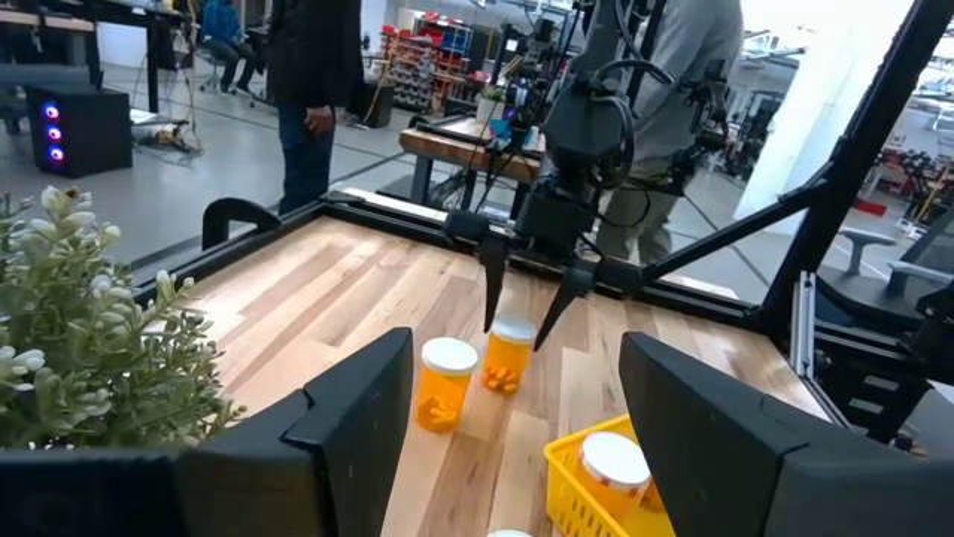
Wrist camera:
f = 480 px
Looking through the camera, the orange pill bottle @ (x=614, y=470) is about 30.1 cm away.
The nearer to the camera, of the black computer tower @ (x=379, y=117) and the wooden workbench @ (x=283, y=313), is the wooden workbench.
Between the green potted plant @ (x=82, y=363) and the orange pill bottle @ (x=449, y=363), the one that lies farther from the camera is the orange pill bottle.
